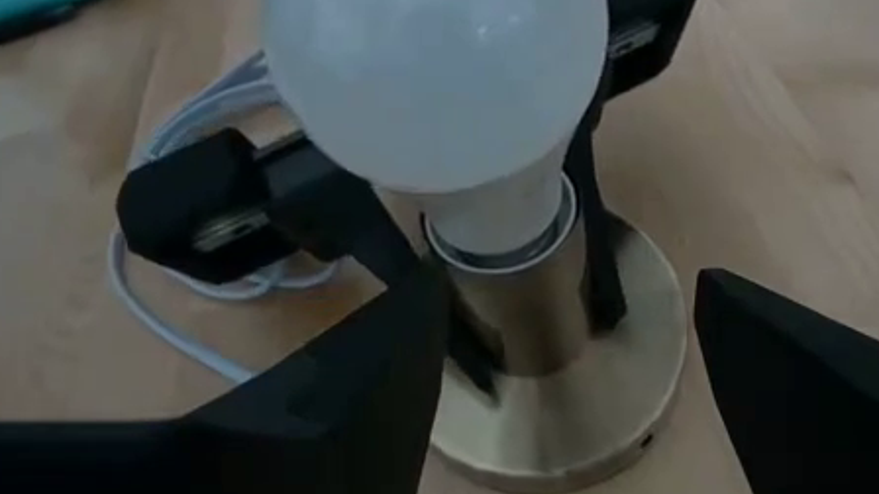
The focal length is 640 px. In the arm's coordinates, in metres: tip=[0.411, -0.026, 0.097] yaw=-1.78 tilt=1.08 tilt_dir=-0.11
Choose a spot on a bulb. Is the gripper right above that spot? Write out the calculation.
Bulb: at (436, 12)
Where the gripper would land: (602, 463)
Gap right in the picture ≈ -0.014 m
Gap up in the picture ≈ 0.023 m
Picture right, in the arm's axes = (cos(yaw), sin(yaw)) = (cos(-1.78), sin(-1.78)) = (-0.208, -0.978)
Picture up, in the arm's axes = (-sin(yaw), cos(yaw)) = (0.978, -0.208)
Move = gap right × picture right + gap up × picture up = -0.014 × (-0.208, -0.978) + 0.023 × (0.978, -0.208) = (0.025, 0.009) m
New position = tip + move = (0.411, -0.026) + (0.025, 0.009) = (0.436, -0.017) m
Distance to move = √(0.025² + 0.009²) = 0.027 m
Lined up (within 0.02 m)? 0.027 ≥ 0.02, so no
